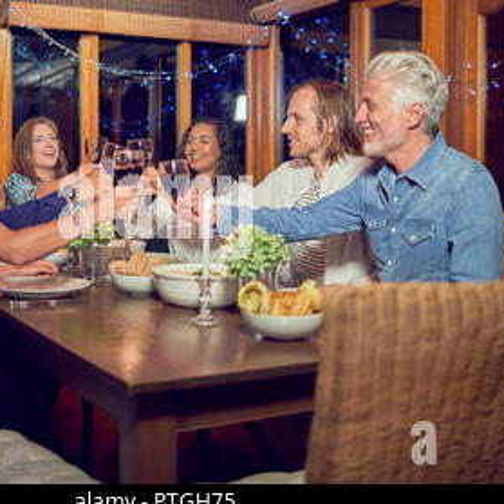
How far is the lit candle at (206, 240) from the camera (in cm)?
147.9
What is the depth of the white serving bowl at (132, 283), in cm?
188.8
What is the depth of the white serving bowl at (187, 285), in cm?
168.8
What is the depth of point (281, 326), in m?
1.347
